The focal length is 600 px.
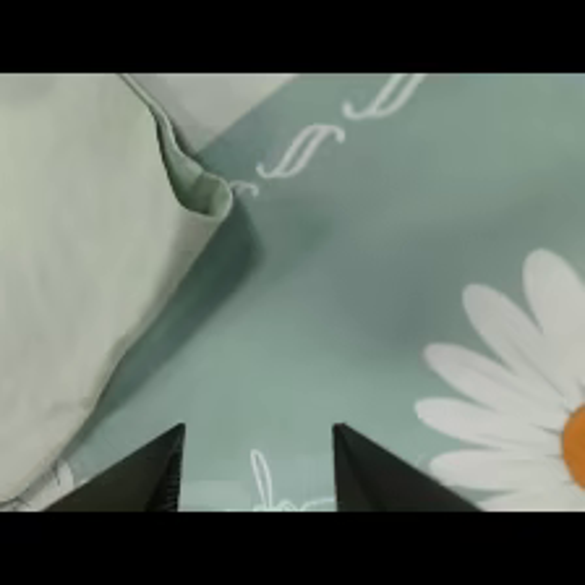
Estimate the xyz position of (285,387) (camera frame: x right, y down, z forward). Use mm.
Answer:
(12, 24, 230)

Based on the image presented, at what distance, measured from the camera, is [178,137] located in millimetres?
211

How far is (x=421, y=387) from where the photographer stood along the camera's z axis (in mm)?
195

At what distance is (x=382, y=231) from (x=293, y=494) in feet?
0.405

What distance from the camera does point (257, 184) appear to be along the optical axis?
0.654ft

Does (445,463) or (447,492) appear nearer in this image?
(447,492)

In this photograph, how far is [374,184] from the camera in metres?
0.176

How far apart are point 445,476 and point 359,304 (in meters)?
0.064

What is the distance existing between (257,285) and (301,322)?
22 mm

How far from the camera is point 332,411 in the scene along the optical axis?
0.222 metres

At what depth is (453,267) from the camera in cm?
17.3

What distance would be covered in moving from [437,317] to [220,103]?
98mm

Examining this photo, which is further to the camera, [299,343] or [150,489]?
[299,343]

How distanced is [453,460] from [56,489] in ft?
0.834

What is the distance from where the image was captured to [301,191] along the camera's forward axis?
19.1 cm

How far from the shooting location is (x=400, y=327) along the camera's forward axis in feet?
0.625

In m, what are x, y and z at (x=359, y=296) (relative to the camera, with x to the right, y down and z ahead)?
(0.034, -0.009, 0.196)

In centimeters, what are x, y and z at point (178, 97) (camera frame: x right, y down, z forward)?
(-2.6, -7.8, 20.4)

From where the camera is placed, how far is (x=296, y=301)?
0.694ft

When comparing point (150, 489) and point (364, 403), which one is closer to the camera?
point (150, 489)

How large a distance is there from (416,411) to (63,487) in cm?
24.0
